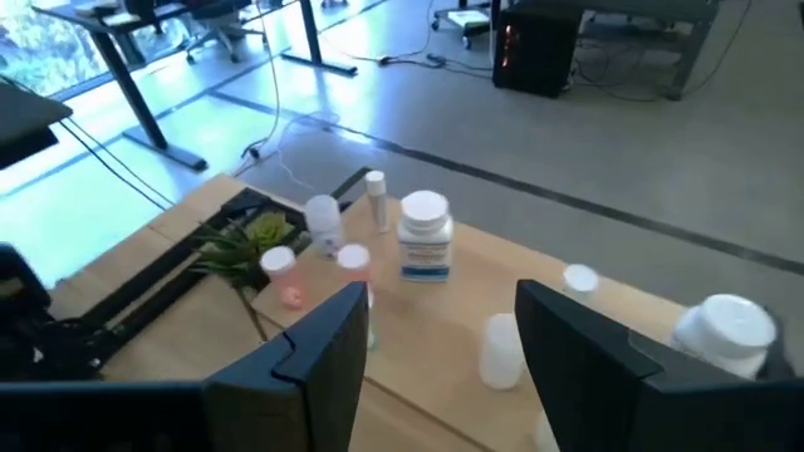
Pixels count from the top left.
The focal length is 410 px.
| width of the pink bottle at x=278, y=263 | 3.0 cm |
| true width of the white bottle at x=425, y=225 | 4.6 cm |
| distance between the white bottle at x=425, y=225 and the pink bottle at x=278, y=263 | 12.7 cm |
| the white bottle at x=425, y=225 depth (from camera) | 34.1 cm |
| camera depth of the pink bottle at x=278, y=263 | 34.1 cm |
